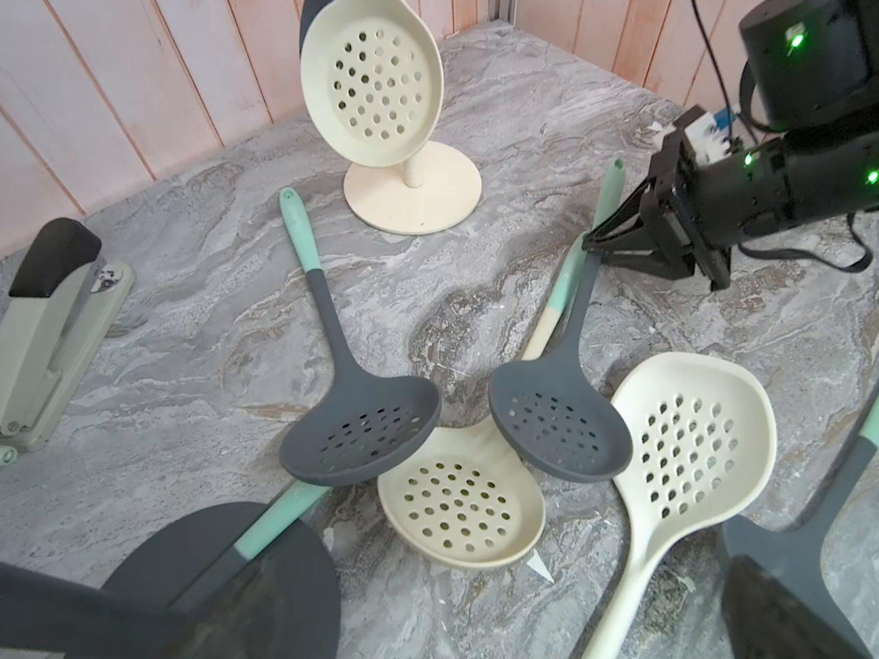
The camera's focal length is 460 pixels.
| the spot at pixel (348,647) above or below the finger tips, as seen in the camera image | below |
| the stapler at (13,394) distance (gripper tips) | 14.0 inches |
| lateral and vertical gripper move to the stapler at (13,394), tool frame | 11.9 inches to the left, then 3.1 inches down |
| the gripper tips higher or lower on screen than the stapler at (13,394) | lower |
